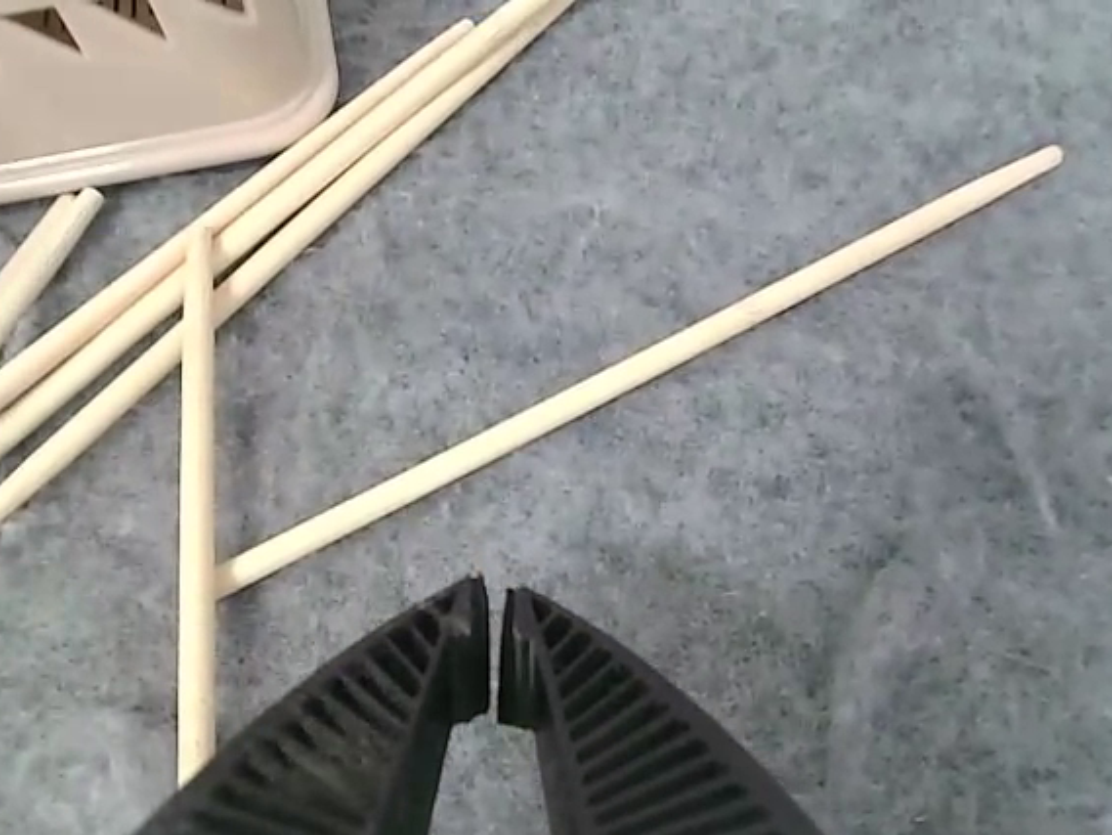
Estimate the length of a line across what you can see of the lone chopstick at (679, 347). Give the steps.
Physical size ≈ 19.3 cm
Edges: (215, 584), (1061, 153)
Size in pixels = √((1061 - 215)² + (584 - 153)²) = 949 px
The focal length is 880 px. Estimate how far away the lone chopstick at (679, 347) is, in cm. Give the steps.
Distance from the camera = focal length × physical size / size in pixels = 880 × 19.3 / 949 = 17.9 cm
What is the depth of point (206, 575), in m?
0.15
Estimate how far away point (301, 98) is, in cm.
19.2
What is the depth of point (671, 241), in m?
0.18
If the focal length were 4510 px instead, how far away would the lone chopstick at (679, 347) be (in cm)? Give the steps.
Distance from the camera = focal length × physical size / size in pixels = 4510 × 19.3 / 949 = 91.7 cm
